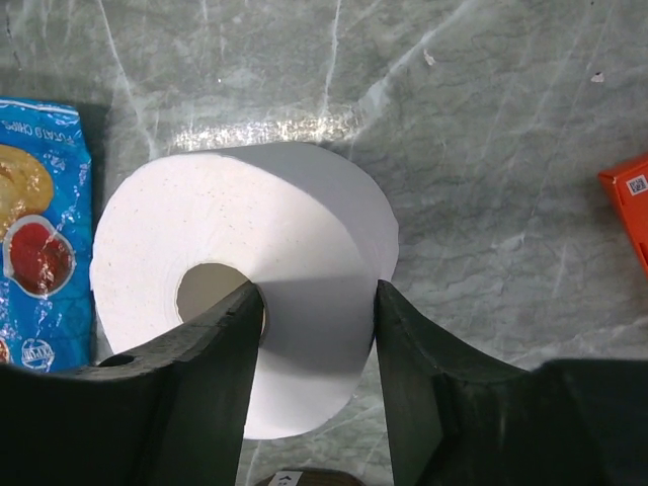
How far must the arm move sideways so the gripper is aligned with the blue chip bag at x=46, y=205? 0.183 metres to the left
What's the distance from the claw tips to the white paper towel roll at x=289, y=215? 0.037 metres
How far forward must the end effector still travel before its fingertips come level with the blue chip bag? 0.101 metres
